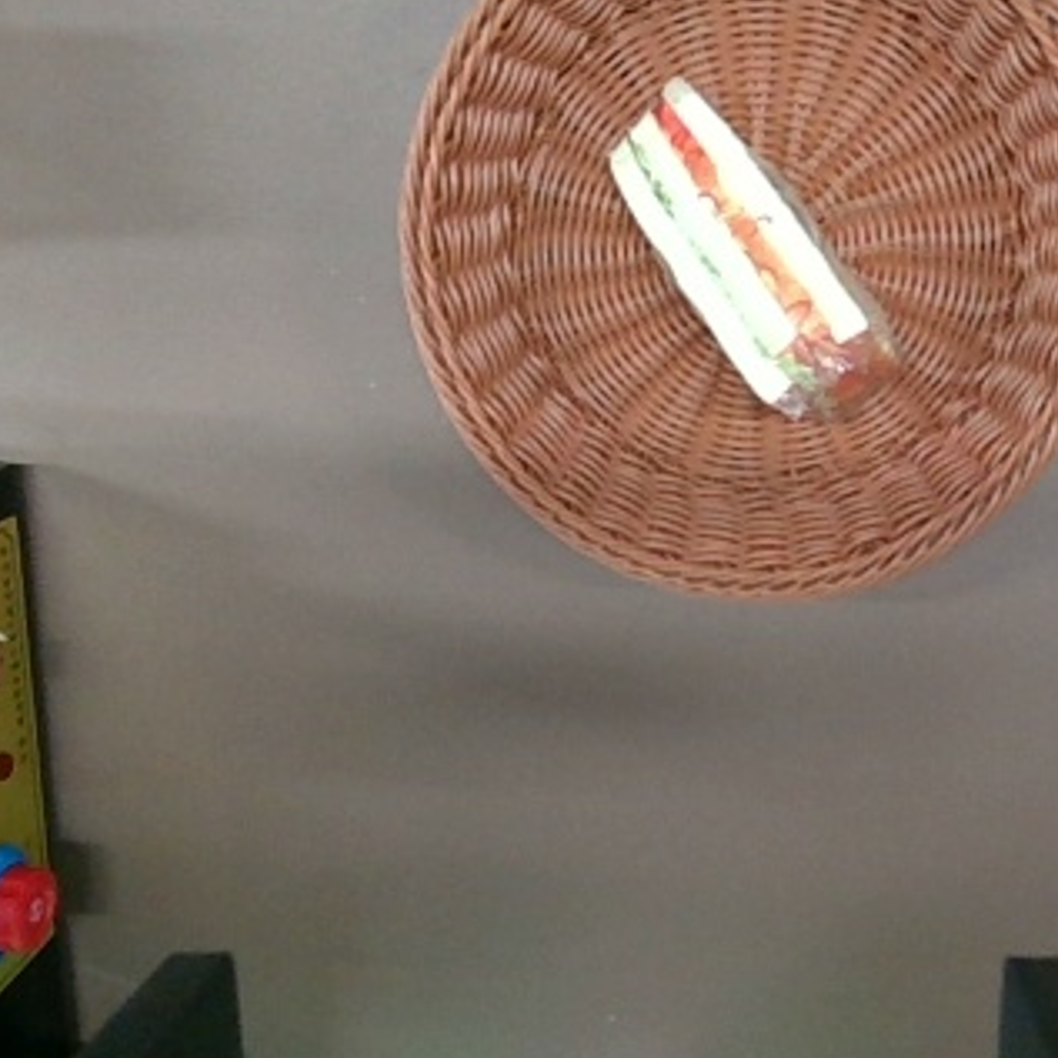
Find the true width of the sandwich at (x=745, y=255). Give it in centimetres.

About 5.0 centimetres.

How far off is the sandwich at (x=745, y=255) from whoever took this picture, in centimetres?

47.4 centimetres.

